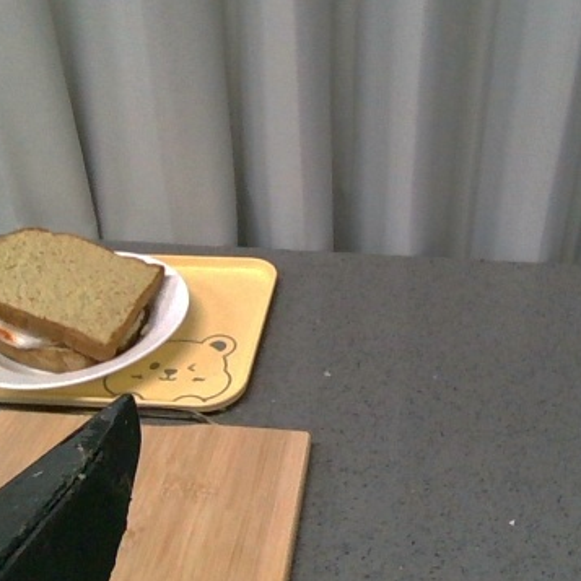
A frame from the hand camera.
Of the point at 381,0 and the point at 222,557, the point at 222,557 is lower.
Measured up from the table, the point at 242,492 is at 2.0 centimeters.
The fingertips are 28.4 centimeters off the table.
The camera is 35.3 centimeters above the table.
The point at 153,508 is 1.8 centimeters above the table.
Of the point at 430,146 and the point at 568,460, the point at 430,146 is higher.
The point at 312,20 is 24.6 centimeters above the table.
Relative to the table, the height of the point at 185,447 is 1.6 centimeters.
